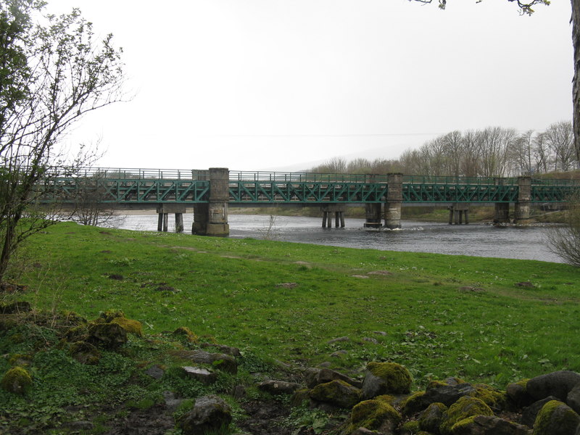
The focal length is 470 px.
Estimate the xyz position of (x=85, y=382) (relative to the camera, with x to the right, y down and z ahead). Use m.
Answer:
(-3.13, 2.52, 7.19)

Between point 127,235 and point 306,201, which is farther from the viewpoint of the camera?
point 306,201

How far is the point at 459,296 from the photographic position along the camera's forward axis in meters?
14.6

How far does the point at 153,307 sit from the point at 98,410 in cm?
641

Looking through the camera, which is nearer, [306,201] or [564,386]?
[564,386]

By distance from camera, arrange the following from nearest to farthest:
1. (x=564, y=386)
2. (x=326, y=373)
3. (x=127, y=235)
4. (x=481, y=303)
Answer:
(x=564, y=386) < (x=326, y=373) < (x=481, y=303) < (x=127, y=235)

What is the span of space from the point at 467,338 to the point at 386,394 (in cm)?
454

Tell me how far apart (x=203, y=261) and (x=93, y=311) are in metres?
7.39

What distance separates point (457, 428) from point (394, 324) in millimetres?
6727

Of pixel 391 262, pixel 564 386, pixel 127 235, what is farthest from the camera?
pixel 127 235

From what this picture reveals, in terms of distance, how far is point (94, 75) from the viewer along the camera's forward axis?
9.80m

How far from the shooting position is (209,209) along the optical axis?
5994 cm

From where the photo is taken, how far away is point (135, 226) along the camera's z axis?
70.1m

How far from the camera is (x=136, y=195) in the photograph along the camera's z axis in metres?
59.7

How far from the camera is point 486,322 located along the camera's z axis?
11852mm

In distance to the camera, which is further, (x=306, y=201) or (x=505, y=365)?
(x=306, y=201)

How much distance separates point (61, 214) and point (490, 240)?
50599mm

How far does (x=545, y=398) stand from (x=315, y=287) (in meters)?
10.5

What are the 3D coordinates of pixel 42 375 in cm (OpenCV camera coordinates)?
(-372, 238, 707)

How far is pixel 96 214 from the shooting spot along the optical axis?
40.0 m

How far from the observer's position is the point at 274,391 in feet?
24.8

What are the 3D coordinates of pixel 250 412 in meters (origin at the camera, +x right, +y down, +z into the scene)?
(-0.59, 2.90, 6.98)

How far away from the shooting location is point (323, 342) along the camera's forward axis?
1034cm
